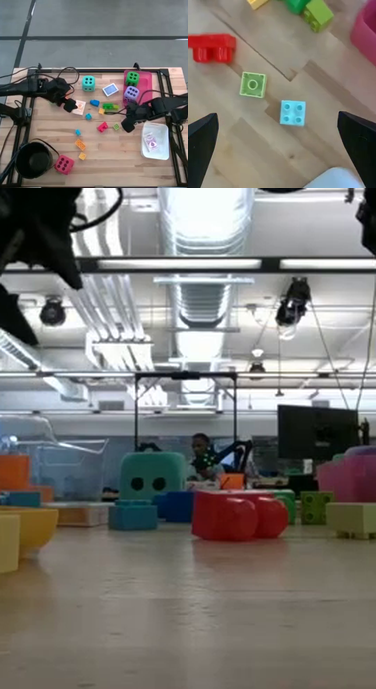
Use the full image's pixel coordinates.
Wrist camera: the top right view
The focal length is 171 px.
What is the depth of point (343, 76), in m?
0.232
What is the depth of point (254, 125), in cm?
25.3
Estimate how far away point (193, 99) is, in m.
0.270
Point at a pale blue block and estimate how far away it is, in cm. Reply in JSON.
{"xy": [292, 113], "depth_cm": 22.5}
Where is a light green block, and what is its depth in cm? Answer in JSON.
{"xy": [253, 84], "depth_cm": 23.4}
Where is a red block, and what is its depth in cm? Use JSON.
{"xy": [210, 47], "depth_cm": 23.4}
